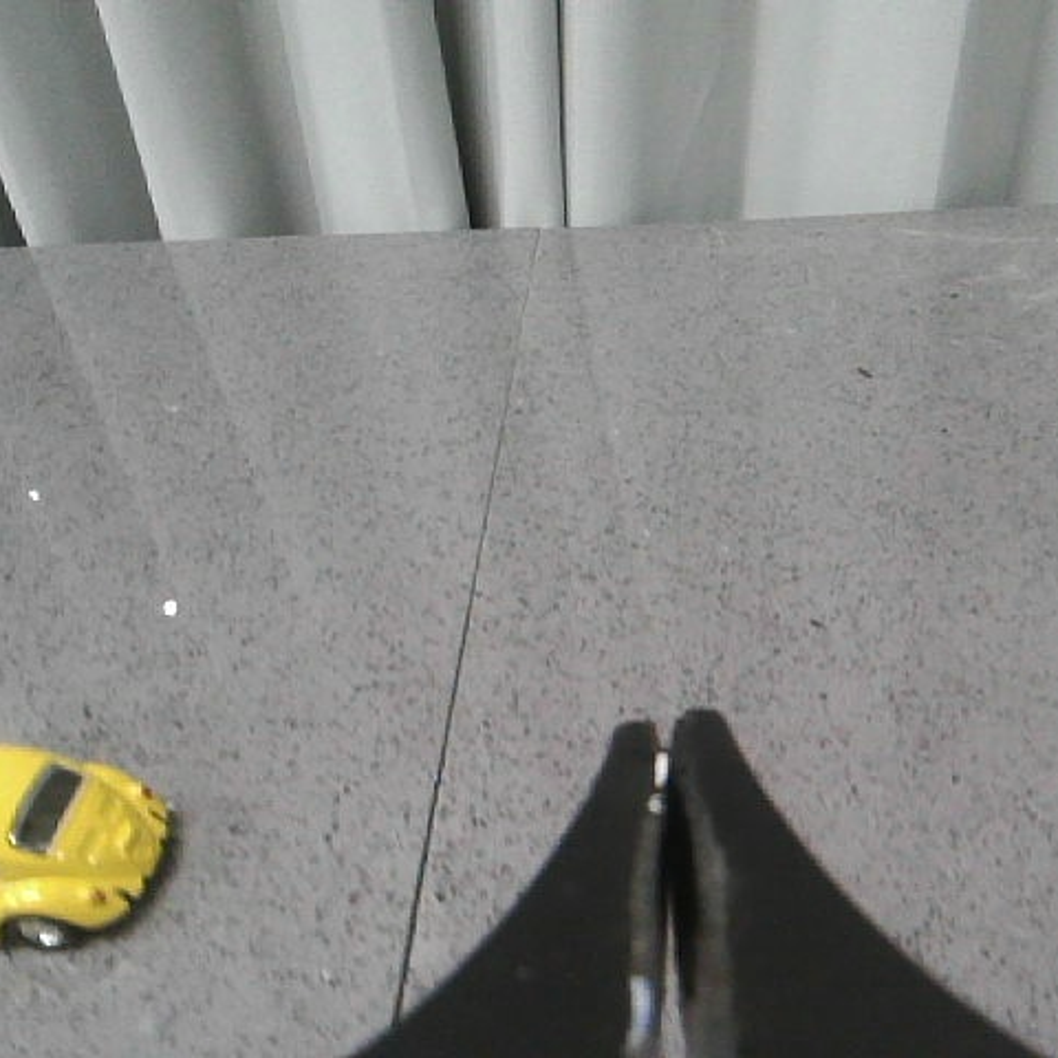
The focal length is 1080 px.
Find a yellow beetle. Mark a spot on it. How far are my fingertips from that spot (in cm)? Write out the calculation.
Where the fingertips would meet: pixel (689, 801), depth: about 11.7 cm
Yellow beetle: pixel (62, 836), depth: about 28.3 cm
Ahead = object depth - fingertip depth = 28.3 - 11.7 = 16.6 cm
Right of the fingertips: about -15.7 cm
Down from the fingertips: about 5.4 cm
Distance = sqrt(ahead^2 + right^2 + down^2) = sqrt(16.6^2 + (-15.7)^2 + 5.4^2) = 23.5 cm
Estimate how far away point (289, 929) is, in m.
0.289
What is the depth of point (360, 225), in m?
0.663
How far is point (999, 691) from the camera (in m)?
0.346
